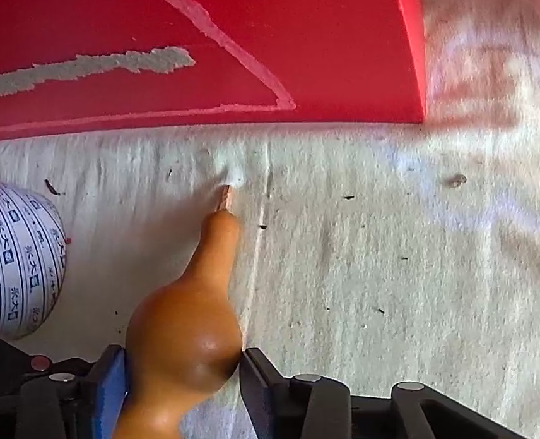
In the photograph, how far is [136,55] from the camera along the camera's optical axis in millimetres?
152

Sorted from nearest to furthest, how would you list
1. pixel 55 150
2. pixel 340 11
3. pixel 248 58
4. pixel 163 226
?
pixel 340 11
pixel 248 58
pixel 163 226
pixel 55 150

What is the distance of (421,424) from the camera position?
0.246ft

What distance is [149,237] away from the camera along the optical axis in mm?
209

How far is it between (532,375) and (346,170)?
0.344 feet

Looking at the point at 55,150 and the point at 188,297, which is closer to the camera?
the point at 188,297

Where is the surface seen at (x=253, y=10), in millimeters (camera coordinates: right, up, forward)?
(-3, 57, 121)

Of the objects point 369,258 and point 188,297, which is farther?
point 369,258

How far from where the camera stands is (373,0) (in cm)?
11.0

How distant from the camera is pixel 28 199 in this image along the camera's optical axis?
0.210 meters

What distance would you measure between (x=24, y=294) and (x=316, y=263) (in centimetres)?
13.2

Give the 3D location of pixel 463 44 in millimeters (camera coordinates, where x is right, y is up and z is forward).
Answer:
(84, 72, 177)

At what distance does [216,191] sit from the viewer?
0.663 ft

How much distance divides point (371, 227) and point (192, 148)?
8.9cm

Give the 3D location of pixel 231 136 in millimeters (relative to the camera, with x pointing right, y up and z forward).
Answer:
(-17, 37, 206)

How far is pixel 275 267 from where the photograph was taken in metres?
0.185

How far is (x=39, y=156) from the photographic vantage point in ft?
0.819

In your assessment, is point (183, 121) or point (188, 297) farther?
point (183, 121)

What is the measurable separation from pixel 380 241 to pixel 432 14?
0.102 m

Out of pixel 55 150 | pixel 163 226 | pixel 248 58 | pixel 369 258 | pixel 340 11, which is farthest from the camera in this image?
pixel 55 150

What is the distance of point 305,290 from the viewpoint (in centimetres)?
17.9

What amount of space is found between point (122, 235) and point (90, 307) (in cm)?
3.8
